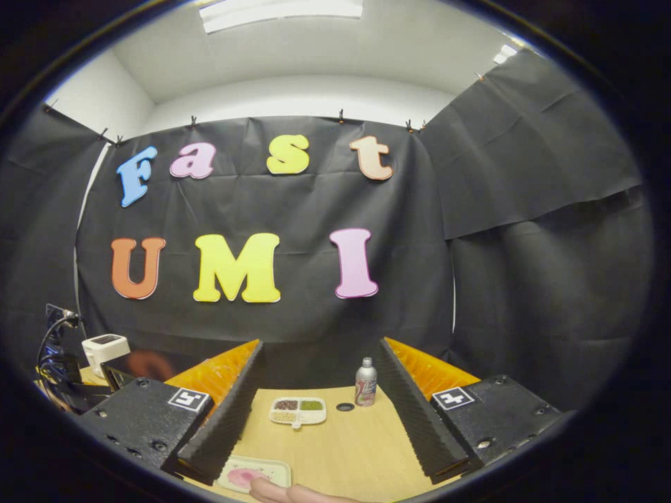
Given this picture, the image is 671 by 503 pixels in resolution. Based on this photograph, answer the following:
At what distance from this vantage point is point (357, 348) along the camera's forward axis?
31.70 inches

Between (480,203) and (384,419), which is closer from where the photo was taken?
(384,419)

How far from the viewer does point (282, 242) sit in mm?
847

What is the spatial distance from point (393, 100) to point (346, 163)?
35.16 inches

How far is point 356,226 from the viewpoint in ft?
2.968

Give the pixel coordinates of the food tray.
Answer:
[251, 475]

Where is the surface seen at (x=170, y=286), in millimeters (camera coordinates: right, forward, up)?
(-657, 711, -156)

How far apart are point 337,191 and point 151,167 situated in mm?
965

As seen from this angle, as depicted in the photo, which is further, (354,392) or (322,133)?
(322,133)

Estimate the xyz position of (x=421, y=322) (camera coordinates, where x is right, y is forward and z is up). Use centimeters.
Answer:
(36.4, 84.8, -33.3)

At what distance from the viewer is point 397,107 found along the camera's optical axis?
3.911 ft

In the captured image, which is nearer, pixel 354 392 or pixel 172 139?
pixel 354 392

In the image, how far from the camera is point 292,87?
3.842 feet

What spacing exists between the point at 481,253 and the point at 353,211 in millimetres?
555

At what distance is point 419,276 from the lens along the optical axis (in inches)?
35.11

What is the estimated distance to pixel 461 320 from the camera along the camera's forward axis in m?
0.772

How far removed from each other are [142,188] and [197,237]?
18.47 inches

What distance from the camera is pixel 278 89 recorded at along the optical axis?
3.731 feet
